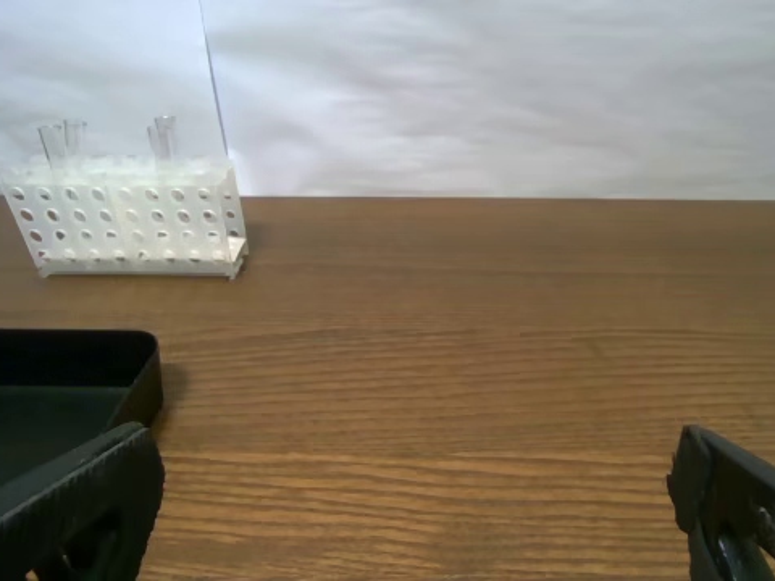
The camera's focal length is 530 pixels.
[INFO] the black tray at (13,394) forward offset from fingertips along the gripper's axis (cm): 19.4
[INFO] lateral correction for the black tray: left
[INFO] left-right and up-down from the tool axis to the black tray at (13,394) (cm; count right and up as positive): -26.7, -14.7
